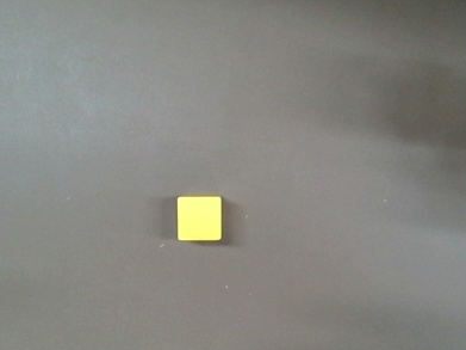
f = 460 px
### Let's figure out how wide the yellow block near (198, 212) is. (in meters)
Roughly 0.048 meters.

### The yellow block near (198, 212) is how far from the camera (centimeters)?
Roughly 52.2 centimeters.

